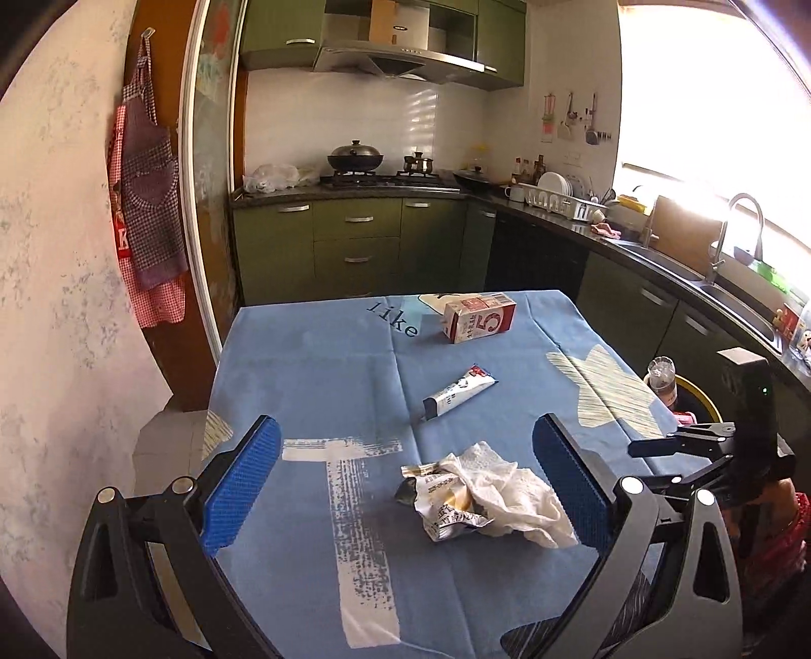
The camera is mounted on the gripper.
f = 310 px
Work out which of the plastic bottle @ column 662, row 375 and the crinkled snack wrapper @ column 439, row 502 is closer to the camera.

crinkled snack wrapper

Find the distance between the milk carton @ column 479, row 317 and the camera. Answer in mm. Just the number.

453

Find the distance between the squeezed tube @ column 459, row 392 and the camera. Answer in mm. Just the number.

329

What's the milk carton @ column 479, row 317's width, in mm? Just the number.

65

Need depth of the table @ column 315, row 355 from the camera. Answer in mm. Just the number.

406

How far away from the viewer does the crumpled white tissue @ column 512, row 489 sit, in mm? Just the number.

238

